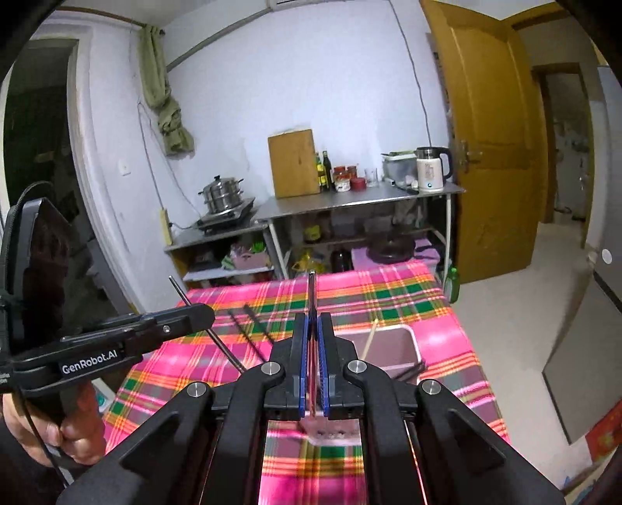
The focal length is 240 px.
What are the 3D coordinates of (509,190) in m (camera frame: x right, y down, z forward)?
(1.318, -0.468, 1.121)

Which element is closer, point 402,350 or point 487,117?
point 402,350

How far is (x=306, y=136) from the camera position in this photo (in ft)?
4.637

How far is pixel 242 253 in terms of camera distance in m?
1.391

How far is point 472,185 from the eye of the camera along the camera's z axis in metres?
1.142

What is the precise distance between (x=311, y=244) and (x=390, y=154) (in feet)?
2.611

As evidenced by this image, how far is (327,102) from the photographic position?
1.343 m

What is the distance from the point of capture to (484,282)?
4.648 feet

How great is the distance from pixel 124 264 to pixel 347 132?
5.332 ft

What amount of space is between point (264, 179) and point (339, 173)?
0.537m

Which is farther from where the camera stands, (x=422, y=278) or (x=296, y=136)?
(x=296, y=136)

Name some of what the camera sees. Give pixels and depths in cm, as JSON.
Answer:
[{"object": "cutting board", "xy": [294, 163], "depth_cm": 150.2}, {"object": "kettle", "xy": [429, 168], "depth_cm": 106.5}, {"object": "steamer pot", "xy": [221, 194], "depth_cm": 135.9}, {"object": "desk", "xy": [439, 310], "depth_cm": 44.5}]

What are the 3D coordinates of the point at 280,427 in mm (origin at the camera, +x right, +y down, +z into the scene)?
(-45, 258, 305)

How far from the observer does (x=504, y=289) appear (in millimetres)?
1295

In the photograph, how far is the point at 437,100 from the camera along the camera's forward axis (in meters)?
1.220

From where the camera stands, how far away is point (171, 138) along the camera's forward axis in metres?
1.366

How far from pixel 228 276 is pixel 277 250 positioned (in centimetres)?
36.6
